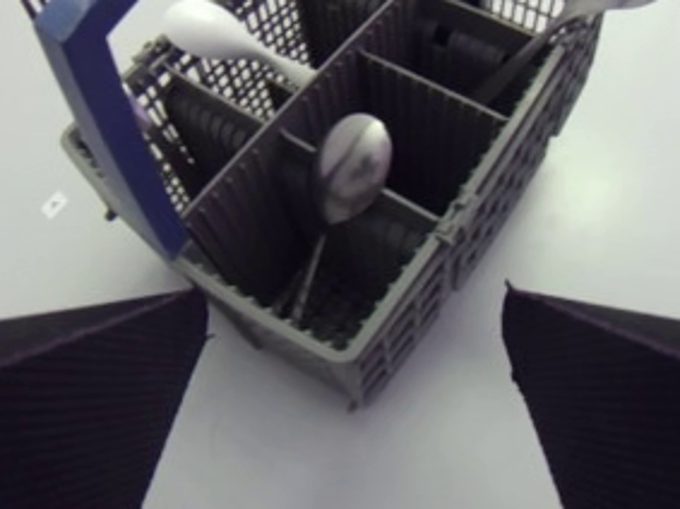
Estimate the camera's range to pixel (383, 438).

I'd estimate 25.4 centimetres.

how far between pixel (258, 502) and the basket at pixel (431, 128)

My estimate is 19.3 centimetres.

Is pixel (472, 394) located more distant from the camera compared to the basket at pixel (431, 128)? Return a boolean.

True

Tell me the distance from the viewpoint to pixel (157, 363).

Close to 8.7 centimetres.

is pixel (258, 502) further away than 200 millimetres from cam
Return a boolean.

True

